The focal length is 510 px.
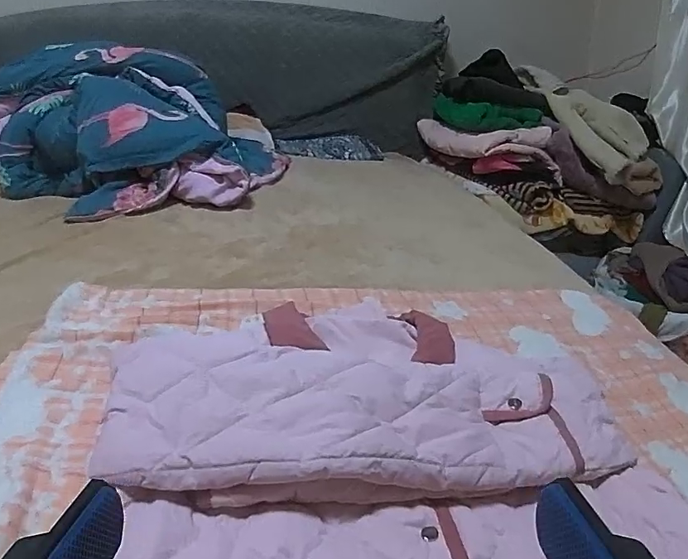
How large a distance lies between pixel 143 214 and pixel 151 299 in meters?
0.470

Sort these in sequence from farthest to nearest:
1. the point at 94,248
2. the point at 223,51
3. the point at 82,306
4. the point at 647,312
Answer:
the point at 223,51
the point at 647,312
the point at 94,248
the point at 82,306

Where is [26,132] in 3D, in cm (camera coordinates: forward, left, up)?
(120.4, 88.9, 45.0)

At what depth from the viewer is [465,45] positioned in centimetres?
220.0

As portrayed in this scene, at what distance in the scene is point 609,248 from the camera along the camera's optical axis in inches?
71.05

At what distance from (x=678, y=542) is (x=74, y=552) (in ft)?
1.550

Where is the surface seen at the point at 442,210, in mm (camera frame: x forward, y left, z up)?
(1353, -265, 189)

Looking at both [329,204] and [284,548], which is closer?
[284,548]

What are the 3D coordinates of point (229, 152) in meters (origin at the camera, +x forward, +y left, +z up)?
(1.187, 0.272, 0.311)

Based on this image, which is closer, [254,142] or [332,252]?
[332,252]

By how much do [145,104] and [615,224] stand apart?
5.549ft

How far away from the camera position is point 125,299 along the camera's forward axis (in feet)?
2.278

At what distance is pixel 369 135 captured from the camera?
207.3 centimetres

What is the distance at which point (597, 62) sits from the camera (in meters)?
2.227

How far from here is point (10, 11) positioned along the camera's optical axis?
1.677 metres

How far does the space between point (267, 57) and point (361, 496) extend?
1.909 meters

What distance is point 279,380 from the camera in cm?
43.9

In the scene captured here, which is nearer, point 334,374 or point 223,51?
point 334,374

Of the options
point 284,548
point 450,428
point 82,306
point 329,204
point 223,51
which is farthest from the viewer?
point 223,51

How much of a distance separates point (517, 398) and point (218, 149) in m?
0.956

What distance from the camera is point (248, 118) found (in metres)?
1.905

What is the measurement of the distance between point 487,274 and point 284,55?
4.630 ft

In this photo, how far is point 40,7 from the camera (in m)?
1.718
